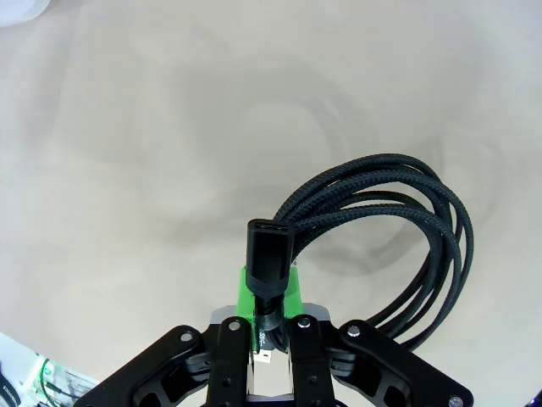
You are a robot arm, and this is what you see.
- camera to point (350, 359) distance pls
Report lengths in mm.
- The camera is 93 mm from point (350, 359).
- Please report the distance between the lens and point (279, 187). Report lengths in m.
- Estimated at 0.20 m.
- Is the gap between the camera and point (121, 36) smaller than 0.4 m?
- Yes.
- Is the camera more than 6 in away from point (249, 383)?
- No.
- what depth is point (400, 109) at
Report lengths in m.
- Approximately 0.19 m.
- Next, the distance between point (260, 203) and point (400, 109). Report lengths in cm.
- Roughly 12 cm.
